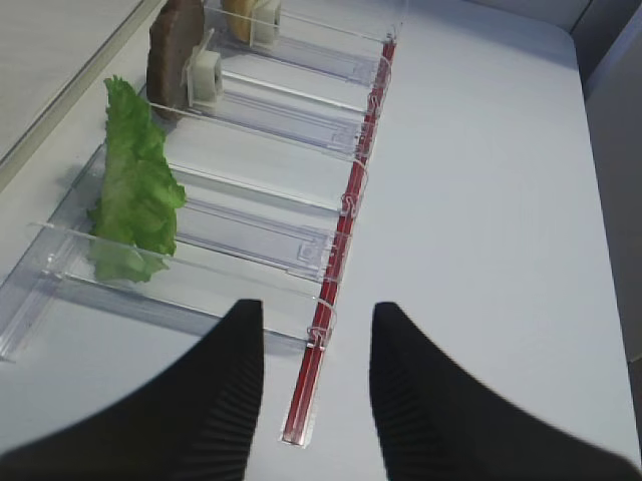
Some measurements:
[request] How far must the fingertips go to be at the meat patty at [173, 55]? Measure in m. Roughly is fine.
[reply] About 0.27m from the meat patty at [173, 55].
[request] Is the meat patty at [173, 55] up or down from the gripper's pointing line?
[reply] Move up.
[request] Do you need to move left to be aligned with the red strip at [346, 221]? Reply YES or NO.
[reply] NO
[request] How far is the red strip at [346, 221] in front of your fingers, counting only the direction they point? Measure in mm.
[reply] It's 227mm.
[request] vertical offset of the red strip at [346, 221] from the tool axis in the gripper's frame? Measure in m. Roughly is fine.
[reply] Shift 0.06m down.
